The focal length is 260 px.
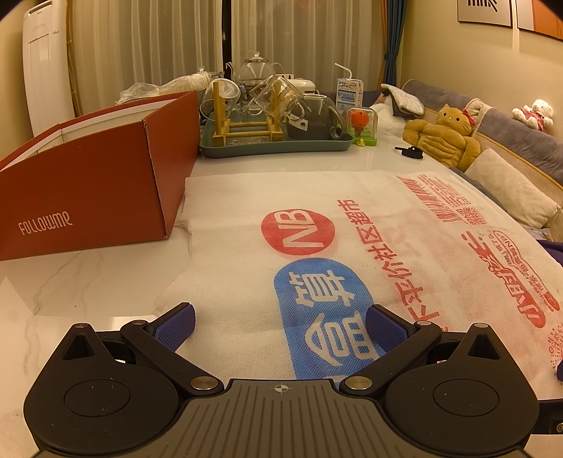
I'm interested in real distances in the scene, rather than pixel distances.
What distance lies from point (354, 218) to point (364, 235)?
27mm

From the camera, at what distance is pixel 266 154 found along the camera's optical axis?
38.1 cm

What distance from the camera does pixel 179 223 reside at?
9.27 inches

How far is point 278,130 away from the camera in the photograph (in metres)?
0.408

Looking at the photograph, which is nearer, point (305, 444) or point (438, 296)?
point (305, 444)

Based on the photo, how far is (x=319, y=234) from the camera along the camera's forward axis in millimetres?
223

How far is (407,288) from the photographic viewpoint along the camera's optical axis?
173 millimetres

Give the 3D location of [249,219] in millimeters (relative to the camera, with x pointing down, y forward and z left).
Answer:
(-22, 240, 30)

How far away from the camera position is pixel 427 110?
133.7 cm

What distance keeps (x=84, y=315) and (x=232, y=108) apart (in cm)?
40.8

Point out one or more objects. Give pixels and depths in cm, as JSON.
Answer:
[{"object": "green tray", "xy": [274, 146], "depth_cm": 37.7}, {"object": "white non-woven shopping bag", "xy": [352, 218], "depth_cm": 24.3}, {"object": "red open box", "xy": [88, 183], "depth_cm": 16.9}, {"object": "black key fob", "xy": [410, 153], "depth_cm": 40.6}, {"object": "toy case", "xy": [362, 127], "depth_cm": 43.5}]

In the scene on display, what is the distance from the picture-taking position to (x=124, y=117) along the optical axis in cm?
32.1

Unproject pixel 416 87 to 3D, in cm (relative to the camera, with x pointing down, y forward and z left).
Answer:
(-111.6, 145.7, -95.4)

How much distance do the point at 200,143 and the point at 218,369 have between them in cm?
34.6

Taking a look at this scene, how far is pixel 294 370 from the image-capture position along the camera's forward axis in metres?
0.128

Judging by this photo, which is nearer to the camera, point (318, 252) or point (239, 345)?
point (239, 345)

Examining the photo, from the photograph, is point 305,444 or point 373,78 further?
point 373,78

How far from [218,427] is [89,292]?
18.2 cm
